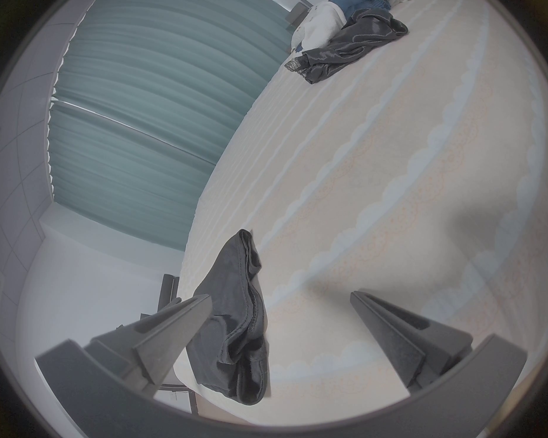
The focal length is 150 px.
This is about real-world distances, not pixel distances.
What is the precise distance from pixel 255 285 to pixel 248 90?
1.594 metres

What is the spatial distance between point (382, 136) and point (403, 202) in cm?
6.9

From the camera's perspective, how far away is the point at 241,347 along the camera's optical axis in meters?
0.129

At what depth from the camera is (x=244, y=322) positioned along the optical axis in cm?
15.0

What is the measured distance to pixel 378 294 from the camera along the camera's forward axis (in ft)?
0.258

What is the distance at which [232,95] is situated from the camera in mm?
1140

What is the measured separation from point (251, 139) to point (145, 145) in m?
1.498

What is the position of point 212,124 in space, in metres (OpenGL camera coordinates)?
(-0.595, 0.911, -1.279)

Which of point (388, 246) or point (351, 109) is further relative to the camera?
point (351, 109)

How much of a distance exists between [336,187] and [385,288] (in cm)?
9.6

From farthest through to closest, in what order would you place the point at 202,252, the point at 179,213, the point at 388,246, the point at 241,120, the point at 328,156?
the point at 179,213, the point at 241,120, the point at 202,252, the point at 328,156, the point at 388,246

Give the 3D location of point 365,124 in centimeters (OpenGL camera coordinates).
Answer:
(9.4, 9.9, -12.8)

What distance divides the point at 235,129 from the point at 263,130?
3.896ft

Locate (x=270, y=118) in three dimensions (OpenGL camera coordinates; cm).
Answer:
(-1.3, 30.8, -41.7)

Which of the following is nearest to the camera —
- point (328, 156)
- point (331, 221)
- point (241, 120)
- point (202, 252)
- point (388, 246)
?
point (388, 246)

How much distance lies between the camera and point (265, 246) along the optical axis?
0.664ft

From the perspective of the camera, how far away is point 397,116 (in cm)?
9.8

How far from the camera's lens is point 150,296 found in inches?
70.08

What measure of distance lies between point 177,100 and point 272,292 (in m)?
1.696

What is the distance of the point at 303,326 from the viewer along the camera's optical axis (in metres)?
0.113

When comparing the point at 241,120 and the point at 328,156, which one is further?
the point at 241,120

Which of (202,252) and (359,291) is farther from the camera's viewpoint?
(202,252)

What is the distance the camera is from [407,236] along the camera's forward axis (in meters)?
0.076
